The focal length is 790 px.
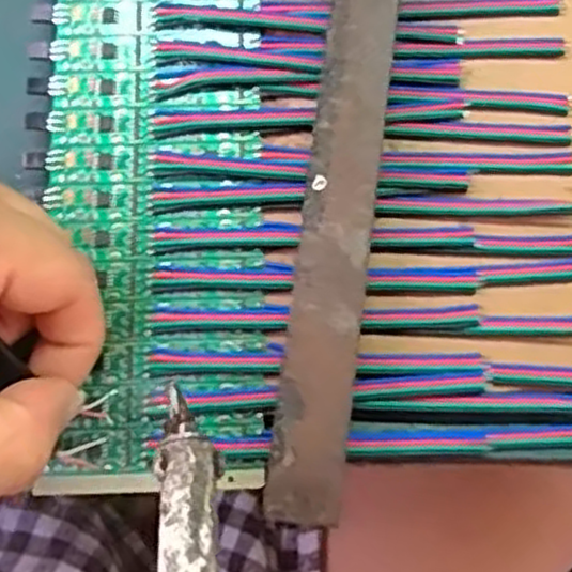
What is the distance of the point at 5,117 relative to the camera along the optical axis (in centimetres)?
25.3

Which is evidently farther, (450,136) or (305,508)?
(450,136)

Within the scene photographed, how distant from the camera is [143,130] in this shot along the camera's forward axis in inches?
9.71

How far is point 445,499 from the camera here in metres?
0.390

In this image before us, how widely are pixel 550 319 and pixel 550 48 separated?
8.5 centimetres

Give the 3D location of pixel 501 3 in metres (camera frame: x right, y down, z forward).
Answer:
(0.069, -0.090, 0.241)

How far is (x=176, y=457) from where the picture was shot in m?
0.187

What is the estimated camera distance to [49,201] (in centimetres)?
24.7

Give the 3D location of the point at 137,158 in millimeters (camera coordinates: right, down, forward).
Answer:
(-46, -40, 246)

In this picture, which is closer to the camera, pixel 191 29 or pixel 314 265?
pixel 314 265

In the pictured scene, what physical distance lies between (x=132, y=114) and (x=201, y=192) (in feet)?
0.111

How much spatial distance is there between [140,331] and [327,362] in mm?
59

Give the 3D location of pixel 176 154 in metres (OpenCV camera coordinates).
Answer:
(-0.034, -0.041, 0.245)

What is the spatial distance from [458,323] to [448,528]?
0.185m

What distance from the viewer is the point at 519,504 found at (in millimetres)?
391

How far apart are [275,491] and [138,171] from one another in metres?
0.102

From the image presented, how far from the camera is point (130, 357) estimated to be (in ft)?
0.790

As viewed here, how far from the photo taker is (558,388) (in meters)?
0.230

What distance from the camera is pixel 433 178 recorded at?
9.31 inches

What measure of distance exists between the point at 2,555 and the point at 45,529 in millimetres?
19
